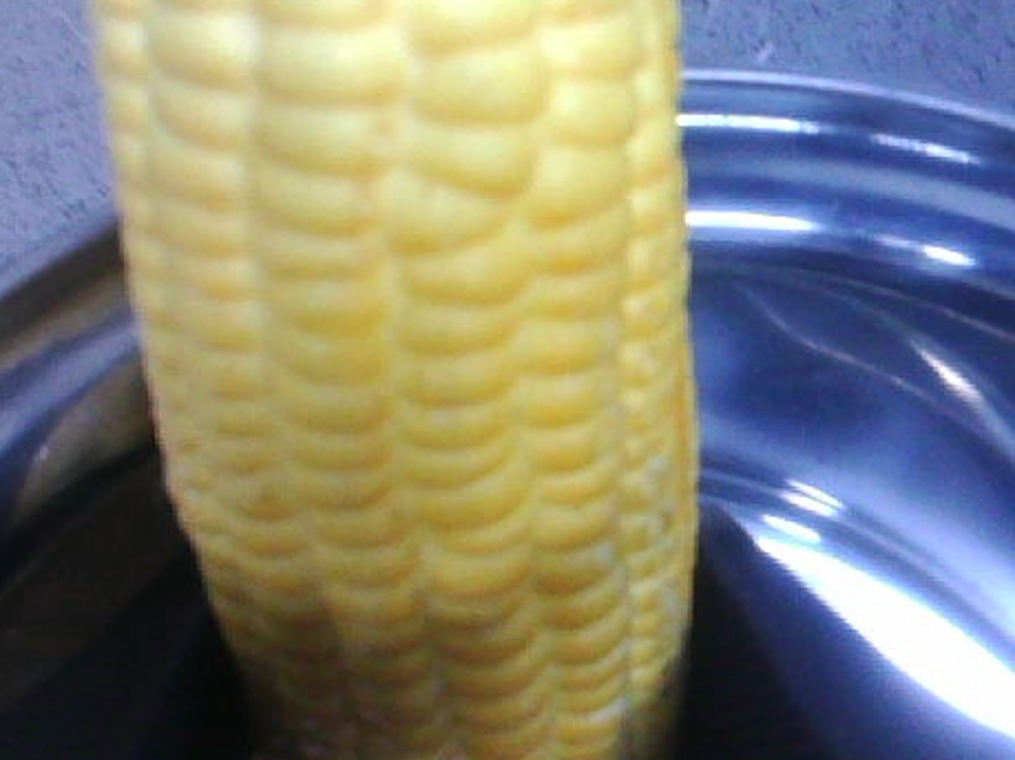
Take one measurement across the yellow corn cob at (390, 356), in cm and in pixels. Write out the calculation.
Physical size: about 4.2 cm
Edges: (149, 367), (688, 343)
Apparent size = sqrt((688 - 149)^2 + (367 - 343)^2) = 540 px
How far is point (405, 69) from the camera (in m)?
0.067
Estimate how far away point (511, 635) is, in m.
0.087
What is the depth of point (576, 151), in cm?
7.2
